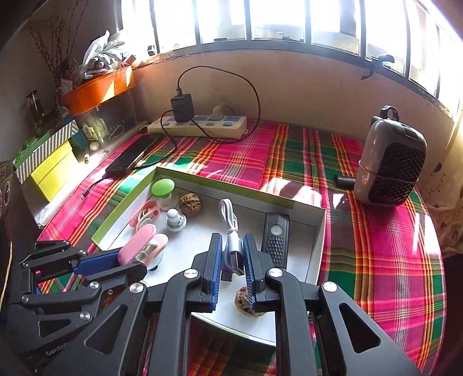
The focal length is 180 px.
Should I tell a person facing the camera to turn to their right from the walnut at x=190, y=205 to find the black remote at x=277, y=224?
No
To push the walnut toward the black remote, which side of the walnut does my hand go on, left or right, from the camera's view?
Left
